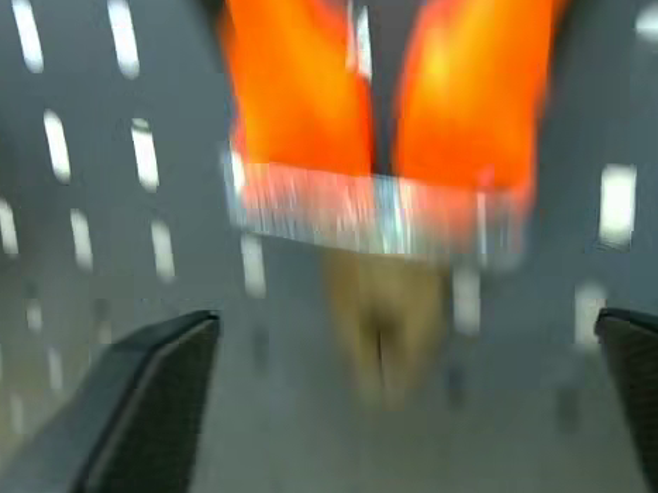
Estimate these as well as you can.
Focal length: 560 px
Tell me how far into the scene the surface at 262,462 sits, measured from the camera. A rough figure will do. Answer in a sentence.
=> It's 15 centimeters away.
What's the depth to the surface at 644,388? A rough figure will do. Tell me briefly.
=> Depth: 8 centimeters.
Report the depth value at the surface at 574,300. A rough figure will do. Answer in a sentence.
=> The camera is 11 centimeters from the surface at 574,300.
Which is farther out, the surface at 223,297 or the surface at 644,245? Tell me briefly.
=> The surface at 223,297, by depth.
How far is the surface at 574,300 to the surface at 644,388? A rough figure will do. Tell me briefly.
=> Roughly 3 centimeters in a straight line.
Find the depth of the surface at 82,154. A rough figure will do. Tell me briefly.
=> Roughly 13 centimeters.
How far is the surface at 52,276 from where the picture was taken? A rough figure will do. Answer in a sentence.
=> I'd estimate 14 centimeters.
